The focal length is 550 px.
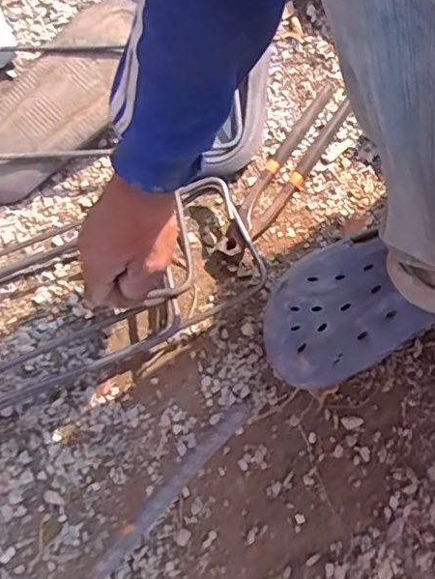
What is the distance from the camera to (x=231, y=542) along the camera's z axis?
0.497 metres

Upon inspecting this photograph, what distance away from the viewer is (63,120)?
0.583m

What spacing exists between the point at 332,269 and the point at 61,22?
0.494 m

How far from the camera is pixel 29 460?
550mm

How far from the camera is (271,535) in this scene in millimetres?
492

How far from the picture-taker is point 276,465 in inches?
19.78

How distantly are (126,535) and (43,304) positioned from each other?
313 mm

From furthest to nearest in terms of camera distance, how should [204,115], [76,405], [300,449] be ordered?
[76,405], [300,449], [204,115]

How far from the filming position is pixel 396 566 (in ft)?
1.534

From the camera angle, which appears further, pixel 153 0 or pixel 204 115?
pixel 204 115

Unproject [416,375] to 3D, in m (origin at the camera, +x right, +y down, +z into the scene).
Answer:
(0.175, 0.071, 0.495)

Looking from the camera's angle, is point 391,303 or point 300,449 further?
point 300,449

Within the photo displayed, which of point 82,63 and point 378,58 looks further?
point 82,63

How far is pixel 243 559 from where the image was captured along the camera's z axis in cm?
49.3

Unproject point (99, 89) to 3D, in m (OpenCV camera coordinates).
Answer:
(-0.128, -0.217, 0.578)

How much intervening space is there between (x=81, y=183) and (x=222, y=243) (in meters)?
0.182

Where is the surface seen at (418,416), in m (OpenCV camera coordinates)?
(0.172, 0.102, 0.488)

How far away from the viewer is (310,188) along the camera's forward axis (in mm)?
563

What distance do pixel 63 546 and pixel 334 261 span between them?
32.1cm

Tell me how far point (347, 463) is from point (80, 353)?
259 mm

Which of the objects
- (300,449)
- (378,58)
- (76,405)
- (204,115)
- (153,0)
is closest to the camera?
(378,58)

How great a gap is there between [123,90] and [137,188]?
0.073 metres

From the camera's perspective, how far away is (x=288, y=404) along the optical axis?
51.2 centimetres
